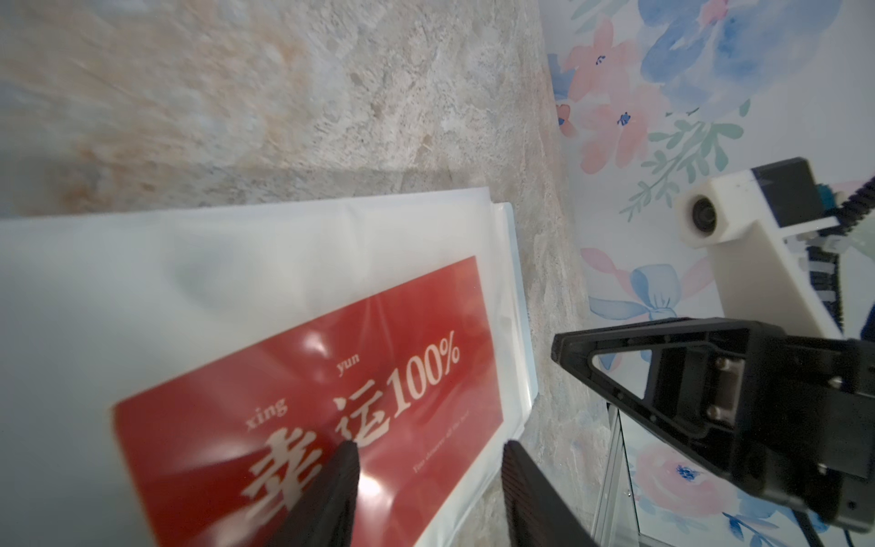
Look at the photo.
Q: Along the gripper's axis, how far is the red card @ (381, 374) ahead of the jaws? In cm, please. Roughly is fine.
A: 2cm.
Q: Determine the lateral and vertical displacement of the end effector required to align it with the red card @ (381, 374) in the end effector's frame. In cm, please. Roughly is fine.
A: Left by 2cm, up by 1cm.
